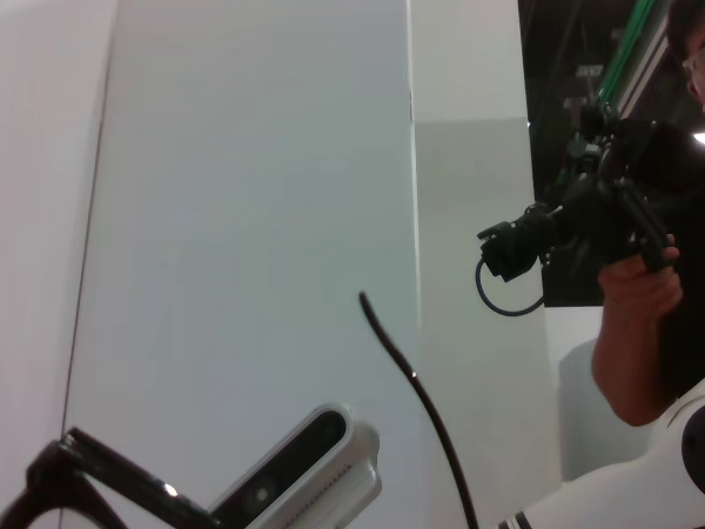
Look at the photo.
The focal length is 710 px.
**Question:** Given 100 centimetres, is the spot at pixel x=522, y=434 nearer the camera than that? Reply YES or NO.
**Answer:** NO.

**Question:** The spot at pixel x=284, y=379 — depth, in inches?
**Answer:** 30.8 inches.

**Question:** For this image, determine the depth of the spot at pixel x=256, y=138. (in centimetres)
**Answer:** 89.1 centimetres.

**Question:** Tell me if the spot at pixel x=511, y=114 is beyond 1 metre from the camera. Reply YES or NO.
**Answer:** YES.

